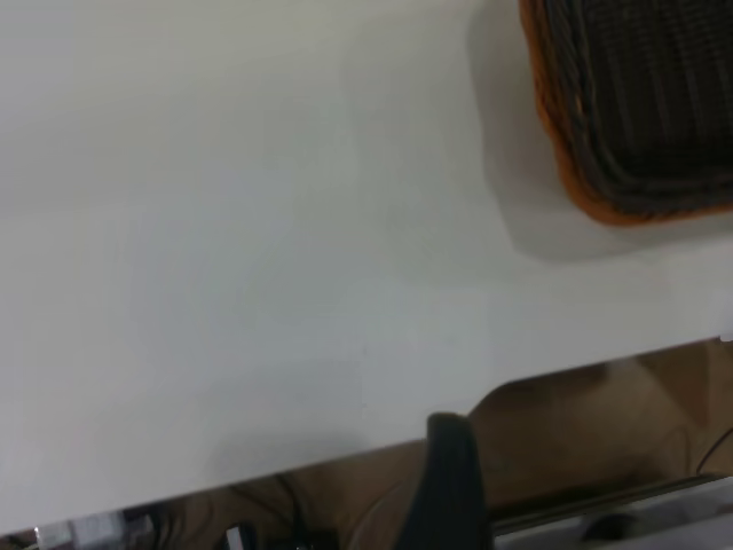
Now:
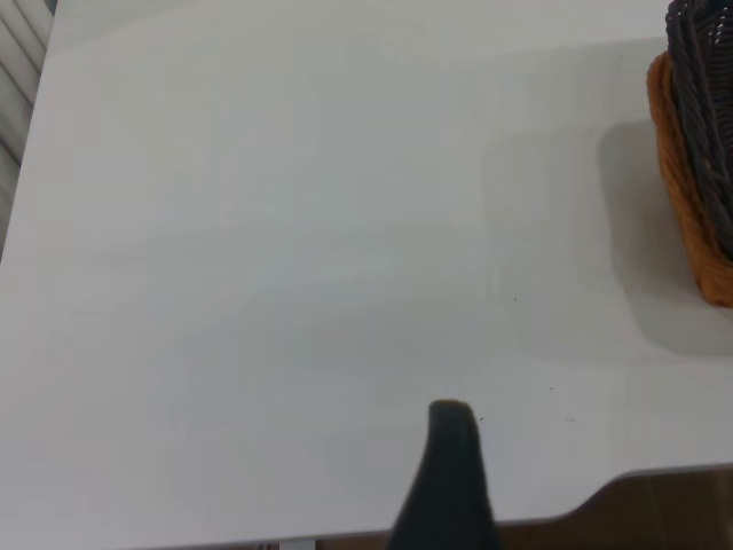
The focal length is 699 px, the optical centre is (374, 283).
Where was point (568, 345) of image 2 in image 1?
[447, 267]
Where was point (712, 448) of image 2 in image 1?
[580, 353]
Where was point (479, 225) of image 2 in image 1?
[349, 140]
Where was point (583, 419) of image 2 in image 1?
[464, 341]
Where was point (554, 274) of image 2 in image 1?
[430, 191]
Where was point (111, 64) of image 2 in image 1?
out of view
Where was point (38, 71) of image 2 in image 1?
out of view
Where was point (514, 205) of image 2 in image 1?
[385, 113]
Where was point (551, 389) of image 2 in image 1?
[433, 314]
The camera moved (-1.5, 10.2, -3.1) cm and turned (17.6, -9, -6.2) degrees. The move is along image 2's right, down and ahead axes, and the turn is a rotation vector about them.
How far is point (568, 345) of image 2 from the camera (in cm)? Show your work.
In image 1: (447, 267)
Lens distortion: small
With the camera's turn undone = (447, 267) rotated by (-17.6, 9, 6.2) degrees = (556, 505)
Shift in y = 505 - 345 = 160 px
Pixels from centre = 505 - 283 = 222 px
Depth = (focal length * move down - pixels from centre * move ahead) / shift = (699 * 10.2 - 222 * (-3.1)) / 160 = (7129.8 - (-688.2)) / 160 = 7818 / 160 = 48.9 cm
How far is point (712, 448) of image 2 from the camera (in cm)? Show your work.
In image 1: (580, 353)
Lens distortion: small
With the camera's turn undone = (580, 353) rotated by (-17.6, 9, 6.2) degrees = (710, 630)
Shift in y = 630 - 448 = 182 px
Pixels from centre = 630 - 283 = 347 px
Depth = (focal length * move down - pixels from centre * move ahead) / shift = (699 * 10.2 - 347 * (-3.1)) / 182 = (7129.8 - (-1075.7)) / 182 = 8205.5 / 182 = 45.1 cm
